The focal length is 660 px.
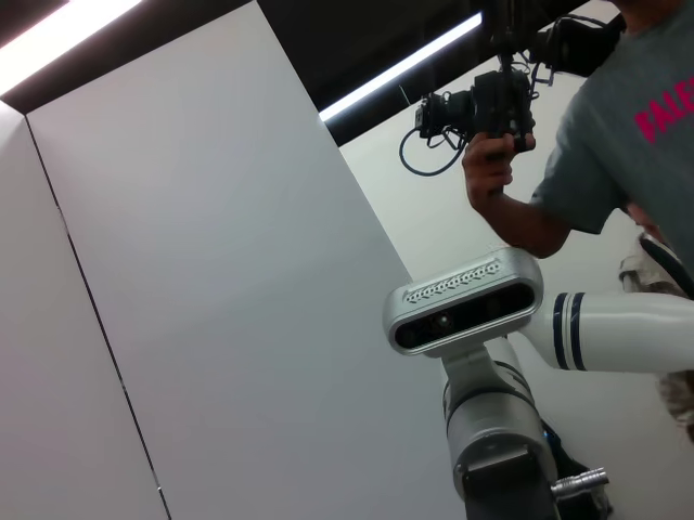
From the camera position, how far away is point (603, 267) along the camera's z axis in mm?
2522

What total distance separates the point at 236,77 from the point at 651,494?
6.164ft

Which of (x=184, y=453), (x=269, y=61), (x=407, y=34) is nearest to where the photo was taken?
(x=184, y=453)

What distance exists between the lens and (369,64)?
4162 millimetres

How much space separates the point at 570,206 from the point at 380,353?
43.0 centimetres

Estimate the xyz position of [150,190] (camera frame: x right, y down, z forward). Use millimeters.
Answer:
(-282, -108, 988)

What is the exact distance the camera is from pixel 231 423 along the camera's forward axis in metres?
0.849

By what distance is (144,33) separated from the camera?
310.3cm

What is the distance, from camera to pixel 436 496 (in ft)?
2.550

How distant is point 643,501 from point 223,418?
176.4 cm

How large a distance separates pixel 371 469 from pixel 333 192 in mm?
377

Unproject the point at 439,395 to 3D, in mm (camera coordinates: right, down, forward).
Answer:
(123, 164, 813)

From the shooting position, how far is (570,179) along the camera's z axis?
1045mm

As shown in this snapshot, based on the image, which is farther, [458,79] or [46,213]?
[458,79]

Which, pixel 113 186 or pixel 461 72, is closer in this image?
pixel 113 186

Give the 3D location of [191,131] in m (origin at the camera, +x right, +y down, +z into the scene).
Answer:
(-0.226, -0.200, 1.009)

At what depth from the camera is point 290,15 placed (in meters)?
3.574

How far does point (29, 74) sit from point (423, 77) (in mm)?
2501

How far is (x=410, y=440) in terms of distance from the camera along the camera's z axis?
0.802m

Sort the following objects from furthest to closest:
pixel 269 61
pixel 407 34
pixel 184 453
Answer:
pixel 407 34
pixel 269 61
pixel 184 453

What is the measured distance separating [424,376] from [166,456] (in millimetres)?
344

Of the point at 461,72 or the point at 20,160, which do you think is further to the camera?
the point at 461,72

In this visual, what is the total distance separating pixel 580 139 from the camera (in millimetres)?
1033
